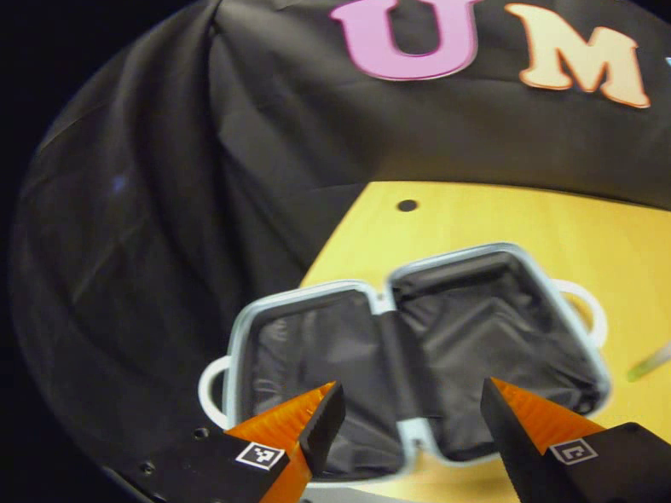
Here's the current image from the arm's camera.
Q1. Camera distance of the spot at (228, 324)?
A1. 77.3 cm

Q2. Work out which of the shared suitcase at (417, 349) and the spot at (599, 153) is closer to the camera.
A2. the shared suitcase at (417, 349)

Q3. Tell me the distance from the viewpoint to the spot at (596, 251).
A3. 36.0 cm

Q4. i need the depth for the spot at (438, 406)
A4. 25.7 cm

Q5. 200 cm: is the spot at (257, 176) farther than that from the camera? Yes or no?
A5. no

